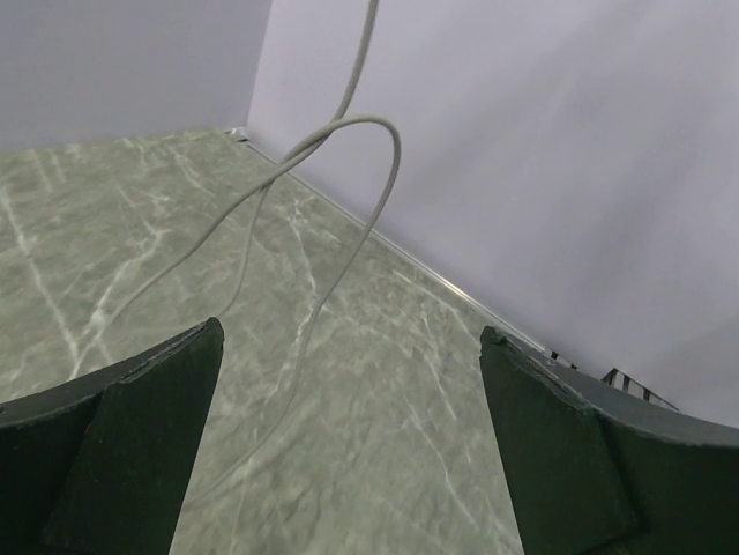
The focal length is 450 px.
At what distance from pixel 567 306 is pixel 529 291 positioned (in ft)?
0.178

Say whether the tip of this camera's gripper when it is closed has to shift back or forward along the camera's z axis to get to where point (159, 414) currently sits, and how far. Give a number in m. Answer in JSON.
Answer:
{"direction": "back", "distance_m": 0.043}

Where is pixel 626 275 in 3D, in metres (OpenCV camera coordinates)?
(0.328, -0.006, 0.570)

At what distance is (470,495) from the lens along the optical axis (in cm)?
38.9

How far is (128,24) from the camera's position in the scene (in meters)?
0.539

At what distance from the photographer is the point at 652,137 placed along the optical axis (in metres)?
0.501

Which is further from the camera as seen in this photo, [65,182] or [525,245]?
[525,245]

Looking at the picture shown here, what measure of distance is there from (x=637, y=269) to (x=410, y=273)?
0.938 feet

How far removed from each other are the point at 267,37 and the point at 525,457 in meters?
0.771

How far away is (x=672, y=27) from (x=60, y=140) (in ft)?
2.308

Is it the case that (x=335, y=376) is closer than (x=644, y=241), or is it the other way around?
(x=335, y=376)

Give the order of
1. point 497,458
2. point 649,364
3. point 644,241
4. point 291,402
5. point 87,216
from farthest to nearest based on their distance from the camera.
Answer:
point 649,364, point 644,241, point 87,216, point 497,458, point 291,402

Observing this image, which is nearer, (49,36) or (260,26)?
(49,36)

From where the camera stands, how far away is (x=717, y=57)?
45.0 cm

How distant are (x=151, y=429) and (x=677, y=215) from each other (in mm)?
591

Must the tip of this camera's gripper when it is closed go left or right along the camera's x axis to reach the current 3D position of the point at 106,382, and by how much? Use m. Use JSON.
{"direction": "left", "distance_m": 0.048}

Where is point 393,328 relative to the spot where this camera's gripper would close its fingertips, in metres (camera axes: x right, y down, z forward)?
(0.035, 0.038, 0.370)

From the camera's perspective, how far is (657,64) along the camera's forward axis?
47.6 centimetres

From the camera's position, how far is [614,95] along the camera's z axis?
1.659 feet

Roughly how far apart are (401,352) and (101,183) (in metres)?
0.401

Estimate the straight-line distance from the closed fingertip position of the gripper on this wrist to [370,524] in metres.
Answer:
0.252

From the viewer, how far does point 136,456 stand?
96 millimetres

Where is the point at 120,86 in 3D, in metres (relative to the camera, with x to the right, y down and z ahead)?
(-0.318, -0.249, 0.575)

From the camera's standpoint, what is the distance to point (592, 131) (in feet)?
1.738

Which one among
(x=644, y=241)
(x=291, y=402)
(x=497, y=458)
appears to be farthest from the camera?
(x=644, y=241)

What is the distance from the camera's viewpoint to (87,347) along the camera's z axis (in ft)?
1.192

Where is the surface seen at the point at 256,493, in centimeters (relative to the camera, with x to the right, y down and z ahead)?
(-8.1, 15.4, 32.6)
